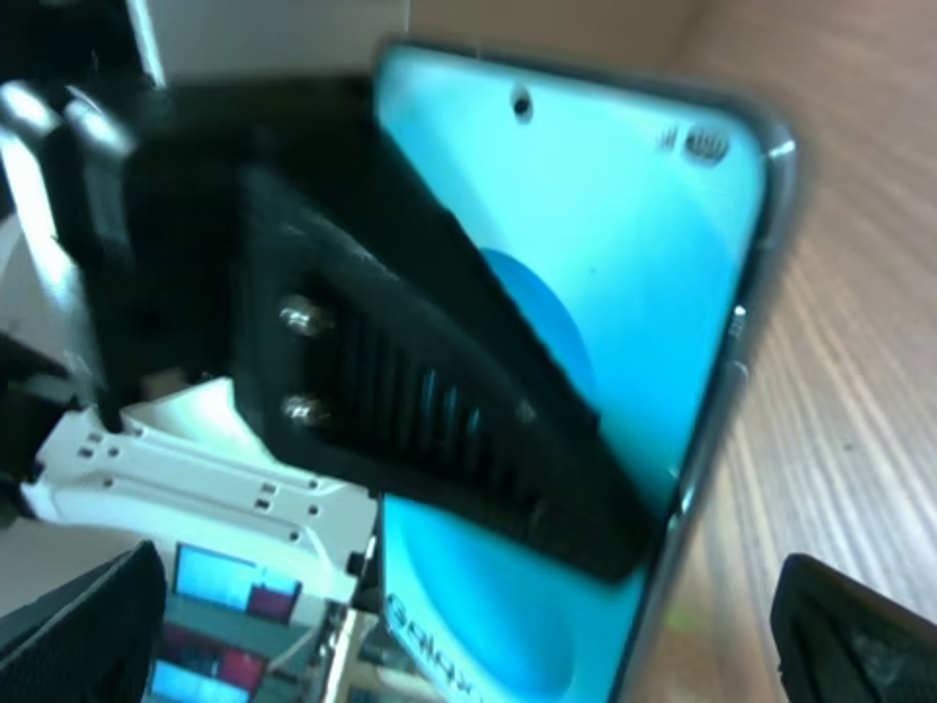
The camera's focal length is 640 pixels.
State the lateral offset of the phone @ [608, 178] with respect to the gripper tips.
From here, 1.6 cm right.
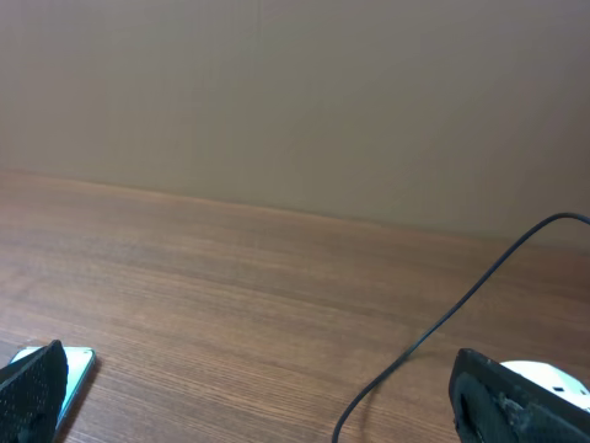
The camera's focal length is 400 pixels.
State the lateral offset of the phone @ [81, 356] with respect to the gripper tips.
From here, 15.0 cm left.
